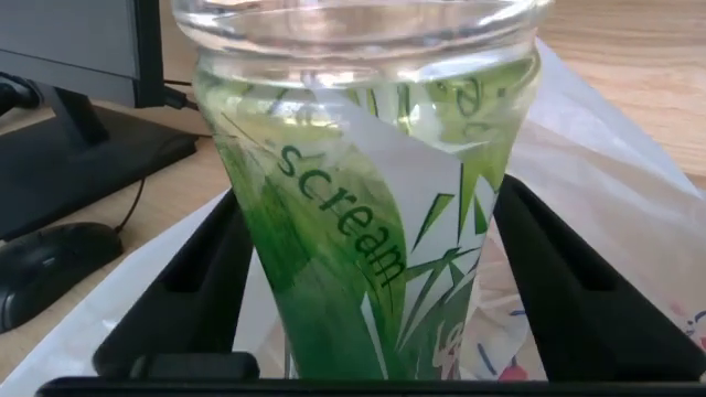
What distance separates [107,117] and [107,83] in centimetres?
23.7

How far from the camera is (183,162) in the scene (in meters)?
0.32

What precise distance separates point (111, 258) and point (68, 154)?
0.532ft

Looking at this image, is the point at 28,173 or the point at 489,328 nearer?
the point at 489,328

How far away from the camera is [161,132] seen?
0.35m

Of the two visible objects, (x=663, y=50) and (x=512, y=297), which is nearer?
(x=512, y=297)

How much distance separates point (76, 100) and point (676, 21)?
1.606ft

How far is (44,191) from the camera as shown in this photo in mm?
278

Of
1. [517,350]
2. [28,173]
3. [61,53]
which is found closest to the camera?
[517,350]

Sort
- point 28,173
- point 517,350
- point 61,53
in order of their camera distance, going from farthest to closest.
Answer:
point 28,173
point 61,53
point 517,350

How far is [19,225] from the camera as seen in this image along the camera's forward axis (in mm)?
247

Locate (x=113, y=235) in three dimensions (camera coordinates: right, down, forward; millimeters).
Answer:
(-157, 23, 236)

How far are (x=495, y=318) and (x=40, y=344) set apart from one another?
0.22 metres

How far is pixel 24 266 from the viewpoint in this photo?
19.2 centimetres

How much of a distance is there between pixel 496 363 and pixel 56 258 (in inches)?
9.36

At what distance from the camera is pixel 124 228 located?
251mm

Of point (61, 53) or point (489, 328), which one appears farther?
point (61, 53)

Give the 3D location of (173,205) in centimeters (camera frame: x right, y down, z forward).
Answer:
(-13.4, 0.4, 26.9)

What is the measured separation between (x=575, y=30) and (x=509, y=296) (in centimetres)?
21.4

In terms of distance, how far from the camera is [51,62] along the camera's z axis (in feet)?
0.70

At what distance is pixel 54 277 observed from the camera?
19.8 centimetres

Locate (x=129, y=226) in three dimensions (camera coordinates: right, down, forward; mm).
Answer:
(-156, 19, 252)

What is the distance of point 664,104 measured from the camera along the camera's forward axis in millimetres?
265
